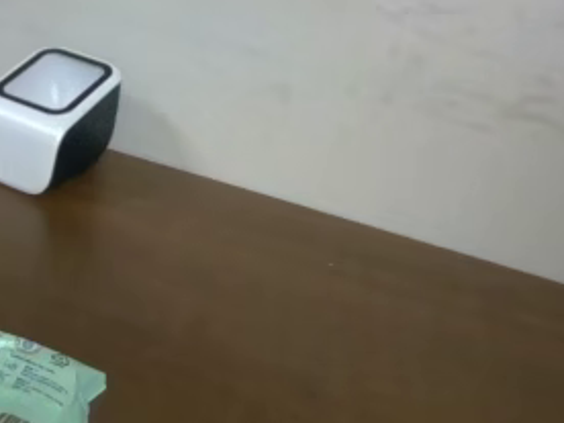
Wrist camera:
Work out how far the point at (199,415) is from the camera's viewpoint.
Somewhere near 0.344 m.
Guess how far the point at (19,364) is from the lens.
Somewhere near 0.289 m.
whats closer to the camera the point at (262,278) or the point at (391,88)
Closer: the point at (262,278)
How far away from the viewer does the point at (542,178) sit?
Approximately 0.594 m.
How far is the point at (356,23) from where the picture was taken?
0.563 m.
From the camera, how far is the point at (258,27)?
I'd estimate 0.576 m.
